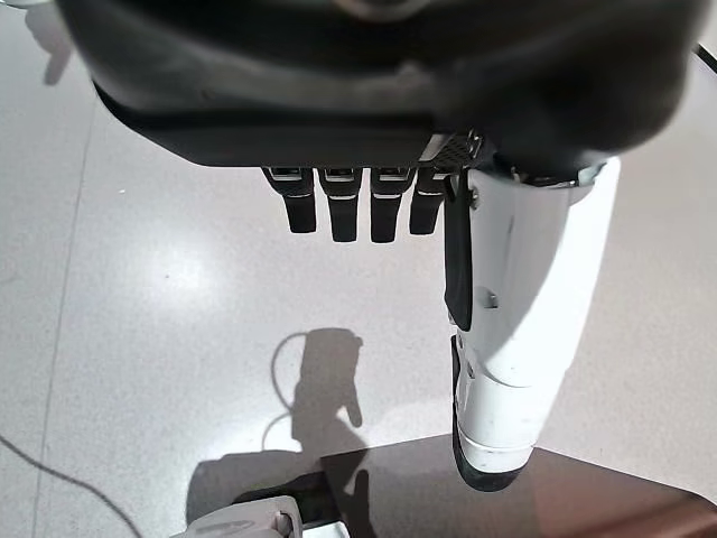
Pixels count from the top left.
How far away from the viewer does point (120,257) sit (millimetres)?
Looks like 604 mm.
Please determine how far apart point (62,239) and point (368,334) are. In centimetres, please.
Estimated: 53.0 cm.
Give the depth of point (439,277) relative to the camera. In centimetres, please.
The camera is 67.7 cm from point (439,277).
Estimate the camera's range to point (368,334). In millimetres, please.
616 mm.
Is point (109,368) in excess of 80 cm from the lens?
No.
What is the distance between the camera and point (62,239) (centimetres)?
60.0 cm from the camera.
